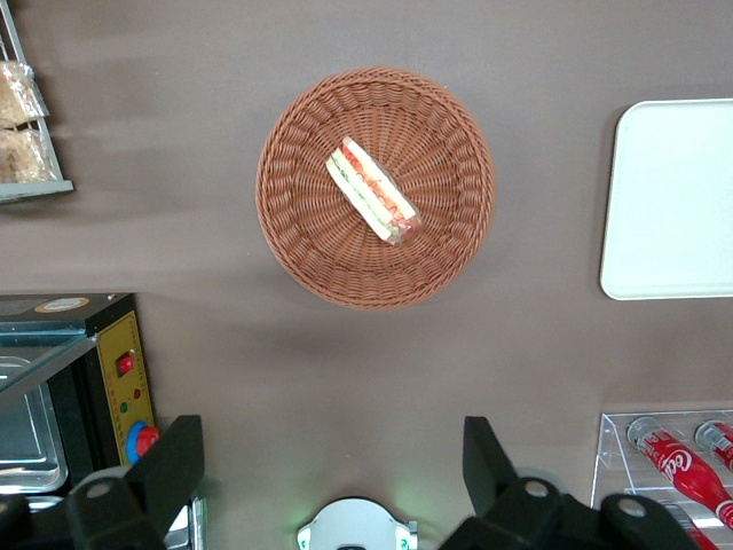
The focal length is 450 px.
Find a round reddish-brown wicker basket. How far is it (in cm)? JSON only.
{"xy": [292, 246], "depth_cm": 58.2}
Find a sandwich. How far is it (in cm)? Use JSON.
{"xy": [371, 189], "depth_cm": 50.2}
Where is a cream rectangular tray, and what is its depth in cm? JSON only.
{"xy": [669, 202], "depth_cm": 60.2}
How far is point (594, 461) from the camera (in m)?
0.713
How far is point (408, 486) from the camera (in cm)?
72.7
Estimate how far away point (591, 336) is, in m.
0.656
